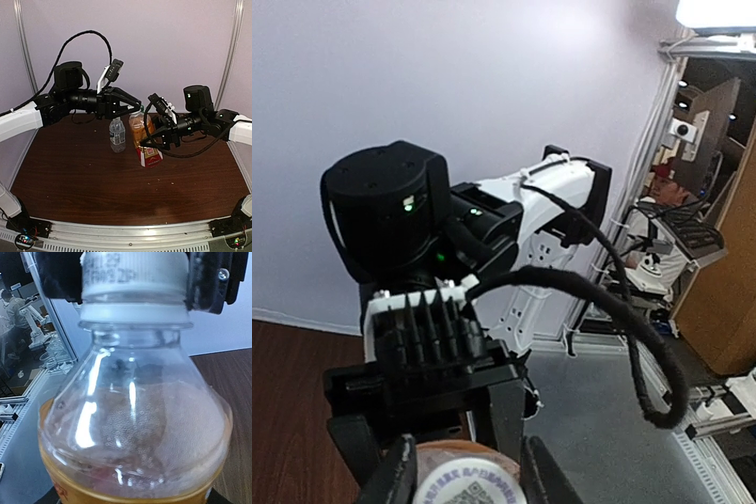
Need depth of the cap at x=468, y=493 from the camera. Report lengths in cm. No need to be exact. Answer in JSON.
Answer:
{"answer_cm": 8}
